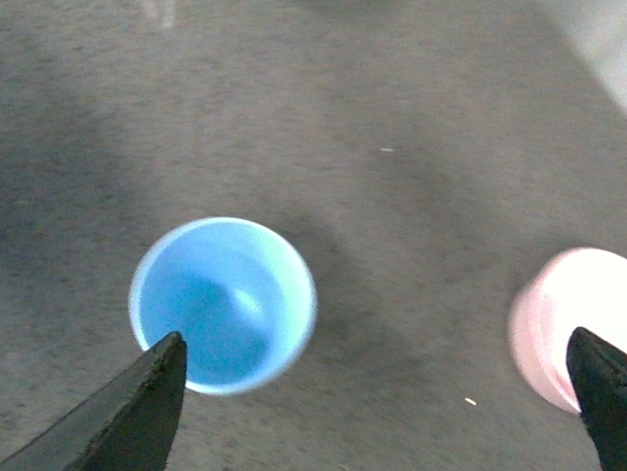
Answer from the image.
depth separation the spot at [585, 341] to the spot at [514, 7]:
0.38 m.
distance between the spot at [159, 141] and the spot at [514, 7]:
0.38 m.
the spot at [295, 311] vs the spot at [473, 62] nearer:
The spot at [295, 311].
